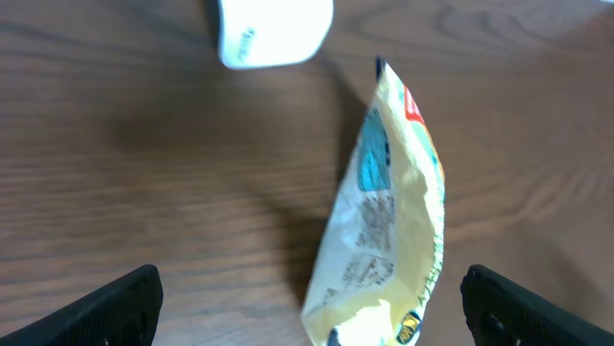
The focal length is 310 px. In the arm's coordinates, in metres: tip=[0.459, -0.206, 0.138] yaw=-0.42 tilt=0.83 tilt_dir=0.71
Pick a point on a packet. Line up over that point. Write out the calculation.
Packet: at (380, 256)
Spot straight below the gripper: (221, 271)
Error right in the picture ≈ 0.085 m
Error up in the picture ≈ 0.011 m
Picture right, in the arm's axes = (cos(yaw), sin(yaw)) = (cos(-0.42), sin(-0.42)) = (0.913, -0.408)
Picture up, in the arm's axes = (-sin(yaw), cos(yaw)) = (0.408, 0.913)
Move = error right × picture right + error up × picture up = 0.085 × (0.913, -0.408) + 0.011 × (0.408, 0.913) = (0.082, -0.025) m
New position = tip + move = (0.459, -0.206) + (0.082, -0.025) = (0.541, -0.231) m
Length of the move = √(0.082² + (-0.025)²) = 0.086 m
Lined up before moving (within 0.02 m)? 0.086 ≥ 0.02, so no
